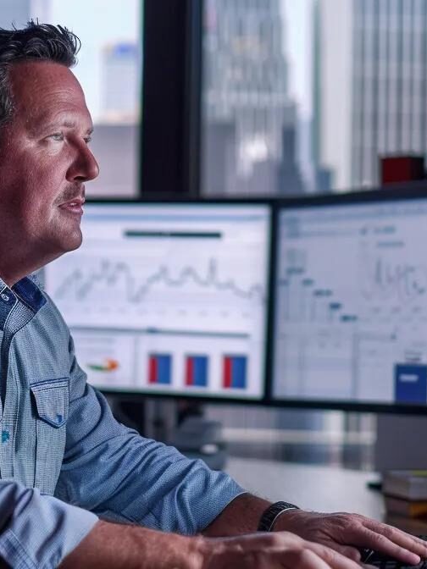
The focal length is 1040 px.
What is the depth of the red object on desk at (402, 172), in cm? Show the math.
Edge pixels: (379, 171), (424, 168)
True size ≈ 9.7 cm
Apparent size = √((424 − 379)² + (171 − 168)²) = 45 px
Depth = focal length × true size / apparent size = 1040 × 9.7 / 45 = 224.2 cm
